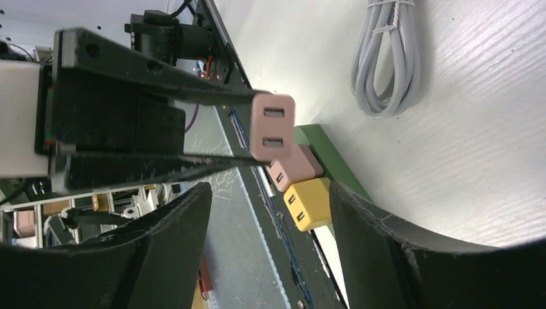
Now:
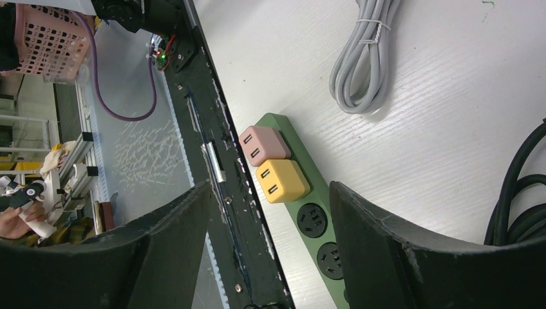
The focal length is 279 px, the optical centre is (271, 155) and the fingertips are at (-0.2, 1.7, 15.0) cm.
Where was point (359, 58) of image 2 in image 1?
[379, 50]
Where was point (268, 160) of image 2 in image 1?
[293, 185]
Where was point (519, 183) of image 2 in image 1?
out of view
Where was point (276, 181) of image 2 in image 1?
[301, 207]
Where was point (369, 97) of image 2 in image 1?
[396, 96]
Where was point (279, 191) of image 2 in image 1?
[307, 219]
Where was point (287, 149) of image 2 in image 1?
[318, 165]
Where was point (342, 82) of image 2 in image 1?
[363, 83]
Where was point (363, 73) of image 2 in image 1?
[390, 66]
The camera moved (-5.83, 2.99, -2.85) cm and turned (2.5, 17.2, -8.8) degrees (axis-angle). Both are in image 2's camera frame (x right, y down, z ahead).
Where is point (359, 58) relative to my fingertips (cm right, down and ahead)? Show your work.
In image 1: (379, 50)
Lens distortion: small
Corrected for the turn = (379, 50) rotated by (-2.5, -17.2, 8.8) degrees = (302, 81)
Shift in x = 302 - 359 = -57 px
Pixels from centre = 302 - 271 = 31 px
Depth = (focal length × move right - pixels from centre × move ahead) / shift = (279 × (-5.83) - 31 × (-2.85)) / (-57) = (-1626.57 - (-88.35)) / (-57) = -1538.22 / (-57) = 27.0 cm
Right of the camera = (x - centre x) × depth / focal length = (359 - 271) × 27.0 / 279 = 8.5 cm
Down from the camera = (y - centre y) × depth / focal length = (58 - 155) × 27.0 / 279 = -9.4 cm
Offset = (right, down, depth) - fingertips = (8.5, -9.4, 27.0) - (-0.2, 1.7, 15.0) = (8.7, -11.1, 12.0) cm
Is that point where the fingertips would close? no
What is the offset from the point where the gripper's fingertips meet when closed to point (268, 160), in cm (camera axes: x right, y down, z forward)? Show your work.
In image 1: (293, 185)
Lens distortion: small
Corrected for the turn = (293, 185) rotated by (-2.5, -17.2, 8.8) degrees = (202, 195)
Shift in x = 202 - 268 = -66 px
Pixels from centre = 202 - 271 = -69 px
Depth = (focal length × move right - pixels from centre × move ahead) / shift = (279 × (-5.83) - (-69) × (-2.85)) / (-66) = (-1626.57 - 196.65) / (-66) = -1823.22 / (-66) = 27.6 cm
Right of the camera = (x - centre x) × depth / focal length = (268 - 271) × 27.6 / 279 = -0.3 cm
Down from the camera = (y - centre y) × depth / focal length = (160 - 155) × 27.6 / 279 = 0.5 cm
Offset = (right, down, depth) - fingertips = (-0.3, 0.5, 27.6) - (-0.2, 1.7, 15.0) = (-0.1, -1.2, 12.6) cm
Is that point where the fingertips would close? no
